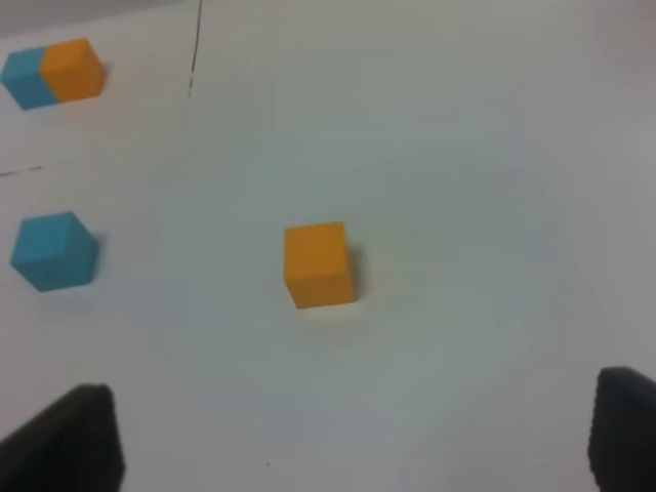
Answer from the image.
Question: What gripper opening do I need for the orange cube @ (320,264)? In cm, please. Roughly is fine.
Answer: 4 cm

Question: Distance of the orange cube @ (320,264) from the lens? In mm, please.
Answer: 332 mm

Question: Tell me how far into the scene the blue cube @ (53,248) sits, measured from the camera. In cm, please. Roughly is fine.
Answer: 36 cm

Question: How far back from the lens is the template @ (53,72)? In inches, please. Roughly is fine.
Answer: 19 in

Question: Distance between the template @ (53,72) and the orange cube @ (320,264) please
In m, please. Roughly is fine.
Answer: 0.29 m

